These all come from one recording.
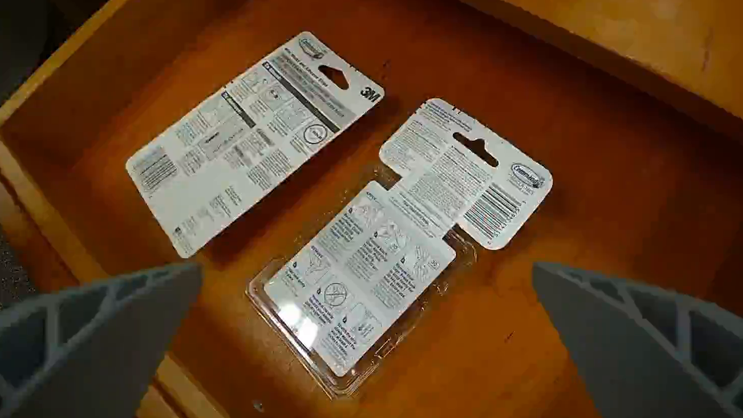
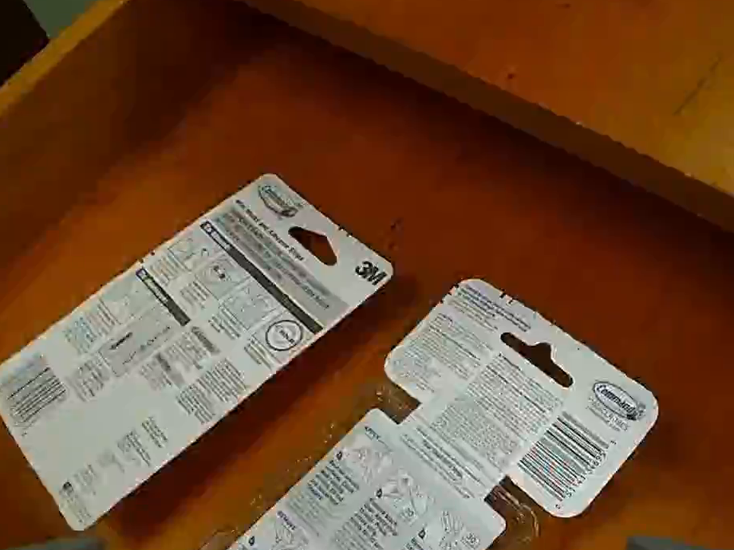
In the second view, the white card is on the left.
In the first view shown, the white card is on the left.
